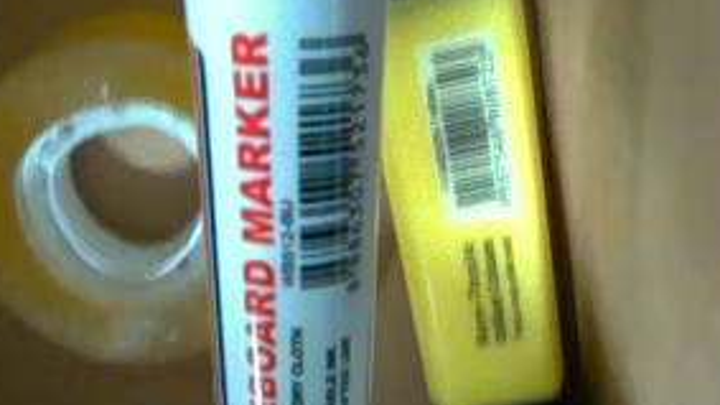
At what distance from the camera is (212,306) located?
73 mm

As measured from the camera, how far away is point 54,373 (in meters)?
0.164

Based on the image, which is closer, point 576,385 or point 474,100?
point 474,100

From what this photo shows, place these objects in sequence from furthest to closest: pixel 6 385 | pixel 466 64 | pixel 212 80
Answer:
pixel 6 385 → pixel 466 64 → pixel 212 80

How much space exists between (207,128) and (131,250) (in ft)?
0.297

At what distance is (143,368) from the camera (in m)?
0.165

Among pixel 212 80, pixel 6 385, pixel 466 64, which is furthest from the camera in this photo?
pixel 6 385

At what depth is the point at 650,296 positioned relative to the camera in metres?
0.116

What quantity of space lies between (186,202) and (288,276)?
0.290 ft

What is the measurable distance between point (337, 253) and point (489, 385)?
0.310 feet

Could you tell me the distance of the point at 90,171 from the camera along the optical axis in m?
0.147

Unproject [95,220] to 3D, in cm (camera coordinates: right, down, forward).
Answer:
(-4.9, 0.3, 14.9)

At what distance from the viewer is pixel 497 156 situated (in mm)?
136

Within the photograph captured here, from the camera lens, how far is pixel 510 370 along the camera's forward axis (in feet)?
0.501

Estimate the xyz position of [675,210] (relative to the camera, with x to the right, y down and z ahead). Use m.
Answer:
(0.037, 0.001, 0.101)

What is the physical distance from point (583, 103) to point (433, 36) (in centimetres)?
2.4

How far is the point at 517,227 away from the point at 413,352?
41 mm

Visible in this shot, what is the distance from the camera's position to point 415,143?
133mm

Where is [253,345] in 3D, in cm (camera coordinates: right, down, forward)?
(-0.9, 1.2, 7.1)

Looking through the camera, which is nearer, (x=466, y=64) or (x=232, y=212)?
(x=232, y=212)

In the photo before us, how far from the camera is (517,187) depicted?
13.8 centimetres

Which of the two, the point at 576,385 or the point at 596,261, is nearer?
the point at 596,261

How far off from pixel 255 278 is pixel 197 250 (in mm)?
84
